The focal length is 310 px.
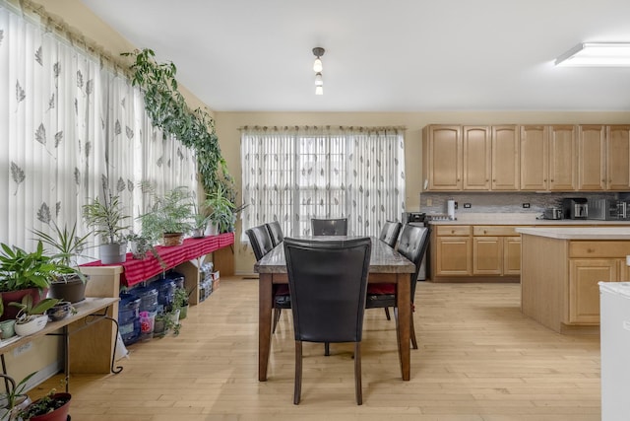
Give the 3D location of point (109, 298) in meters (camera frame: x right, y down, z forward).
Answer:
(-1.37, 0.59, 2.08)

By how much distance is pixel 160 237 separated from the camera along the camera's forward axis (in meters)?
2.91

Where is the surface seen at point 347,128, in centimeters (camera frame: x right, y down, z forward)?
(53, -132, 500)

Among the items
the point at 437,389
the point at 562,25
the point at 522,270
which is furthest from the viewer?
the point at 522,270

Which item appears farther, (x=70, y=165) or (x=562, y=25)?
(x=562, y=25)

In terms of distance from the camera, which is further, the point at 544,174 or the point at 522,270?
the point at 544,174

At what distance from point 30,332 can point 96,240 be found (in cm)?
117

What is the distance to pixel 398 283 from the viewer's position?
6.52ft

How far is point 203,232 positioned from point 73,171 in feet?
6.03

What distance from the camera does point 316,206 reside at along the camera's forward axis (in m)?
4.99

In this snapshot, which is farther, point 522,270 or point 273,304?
point 522,270

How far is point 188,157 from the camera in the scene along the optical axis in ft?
13.6

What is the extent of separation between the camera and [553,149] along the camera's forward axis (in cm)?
466

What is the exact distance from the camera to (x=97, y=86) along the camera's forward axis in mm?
2475

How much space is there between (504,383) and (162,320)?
105 inches

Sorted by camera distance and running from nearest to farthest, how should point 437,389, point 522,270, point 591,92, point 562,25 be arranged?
point 437,389 < point 562,25 < point 522,270 < point 591,92

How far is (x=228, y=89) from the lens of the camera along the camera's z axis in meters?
4.07

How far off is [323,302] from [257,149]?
371cm

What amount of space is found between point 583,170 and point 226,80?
17.3 feet

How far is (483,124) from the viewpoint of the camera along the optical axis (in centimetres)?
483

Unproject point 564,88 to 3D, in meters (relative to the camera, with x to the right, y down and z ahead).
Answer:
(3.24, -1.58, 4.03)

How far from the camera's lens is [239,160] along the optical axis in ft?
16.6

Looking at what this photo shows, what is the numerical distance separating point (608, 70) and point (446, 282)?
317 centimetres
